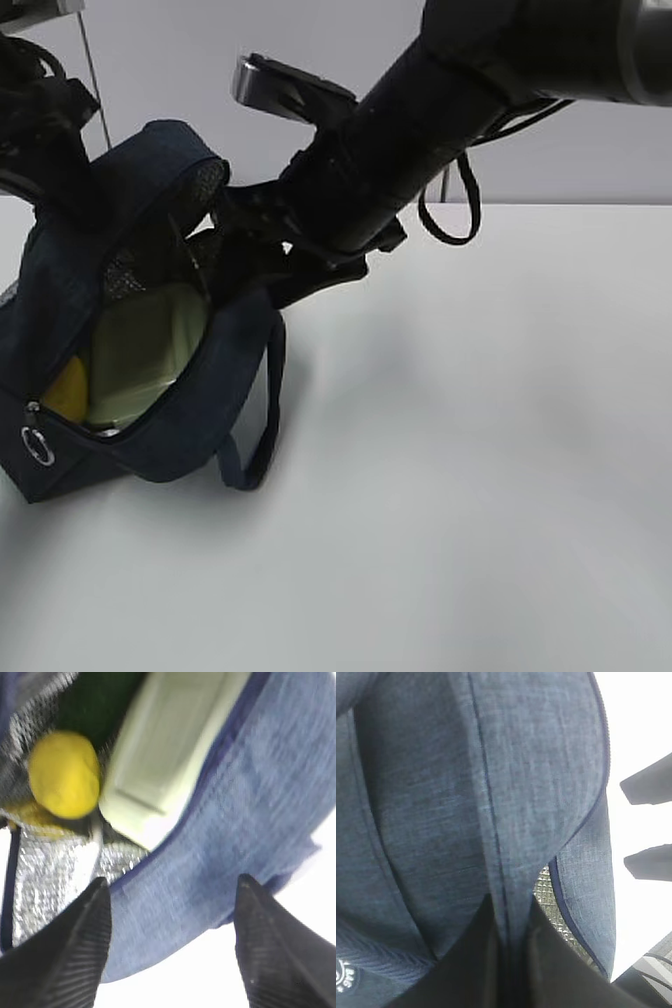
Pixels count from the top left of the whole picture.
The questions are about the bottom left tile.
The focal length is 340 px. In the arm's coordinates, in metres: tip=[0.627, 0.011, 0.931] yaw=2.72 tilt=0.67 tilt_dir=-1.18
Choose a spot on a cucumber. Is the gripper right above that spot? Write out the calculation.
Cucumber: at (98, 703)
Going straight down, the gripper lands at: (269, 863)
Error right in the image ≈ -0.102 m
Error up in the image ≈ 0.114 m
Image right, in the arm's axes = (cos(yaw), sin(yaw)) = (cos(2.72), sin(2.72)) = (-0.912, 0.409)
Image up, in the arm's axes = (-sin(yaw), cos(yaw)) = (-0.409, -0.912)
Move = error right × image right + error up × image up = -0.102 × (-0.912, 0.409) + 0.114 × (-0.409, -0.912) = (0.046, -0.146) m
Goal = tip + move = (0.627, 0.011) + (0.046, -0.146) = (0.673, -0.135) m
Distance to move = √(0.046² + (-0.146)²) = 0.153 m
Lined up (within 0.02 m)? 0.153 ≥ 0.02, so no
